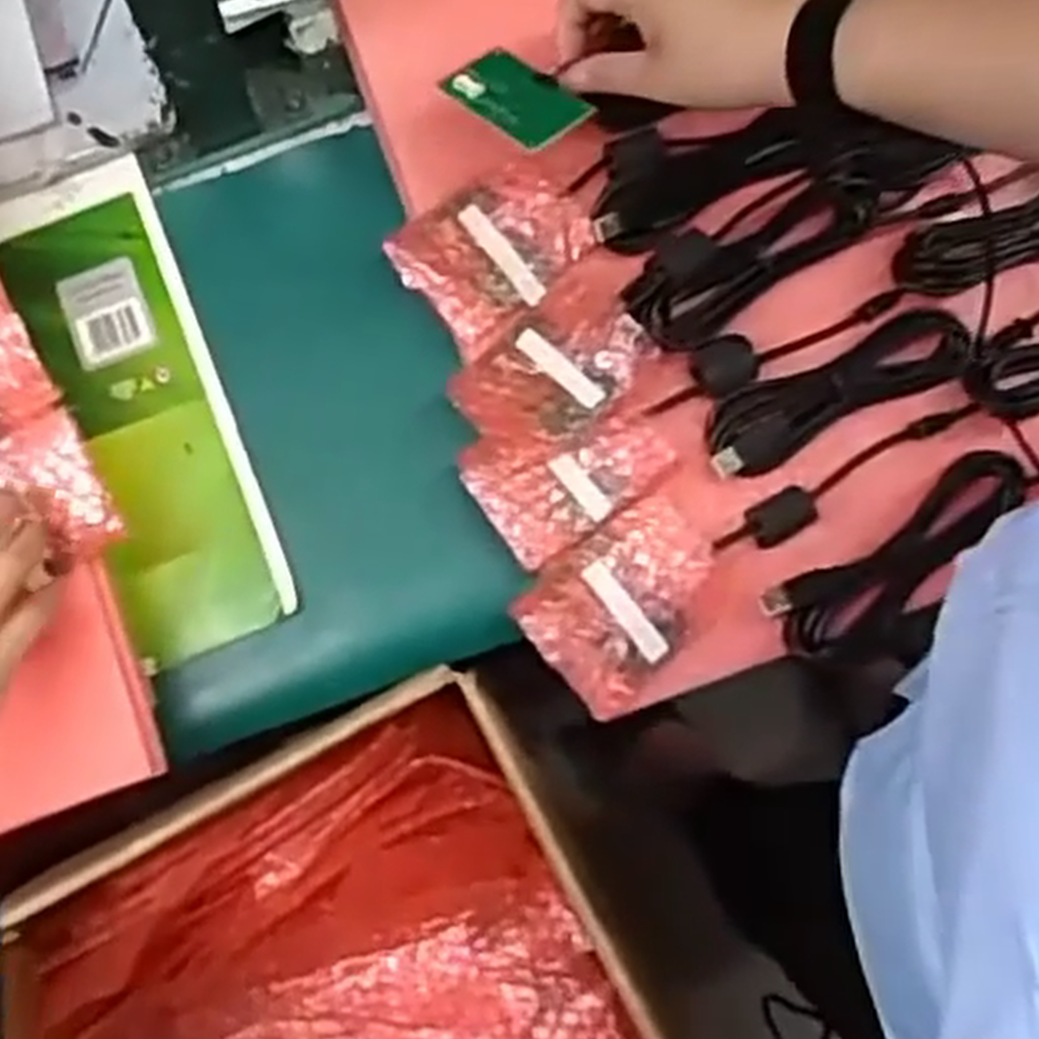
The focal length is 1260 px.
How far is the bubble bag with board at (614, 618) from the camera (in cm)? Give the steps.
Edge pixels: (552, 669), (706, 538)
Physical size ~ 10.2 cm
Apparent size = sqrt((706 - 552)**2 + (669 - 538)**2) = 202 px
Depth = focal length * physical size / apparent size = 1260 * 10.2 / 202 = 63.6 cm
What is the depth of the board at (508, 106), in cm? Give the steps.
Edge pixels: (468, 63), (570, 133)
Physical size ~ 6.2 cm
Apparent size = sqrt((570 - 468)**2 + (133 - 63)**2) = 124 px
Depth = focal length * physical size / apparent size = 1260 * 6.2 / 124 = 63.0 cm
